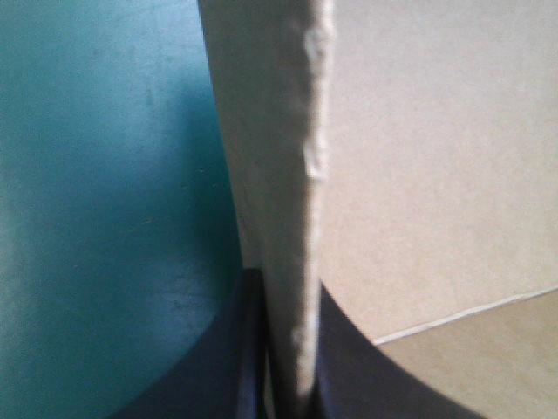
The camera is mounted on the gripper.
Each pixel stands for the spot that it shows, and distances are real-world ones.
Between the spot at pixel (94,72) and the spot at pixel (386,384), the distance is 21 centimetres.
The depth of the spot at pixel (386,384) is 7 centimetres.
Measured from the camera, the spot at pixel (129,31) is 22 centimetres away.
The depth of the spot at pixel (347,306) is 23 centimetres.
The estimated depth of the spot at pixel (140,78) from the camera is 23 centimetres.
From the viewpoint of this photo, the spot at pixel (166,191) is 24 centimetres away.
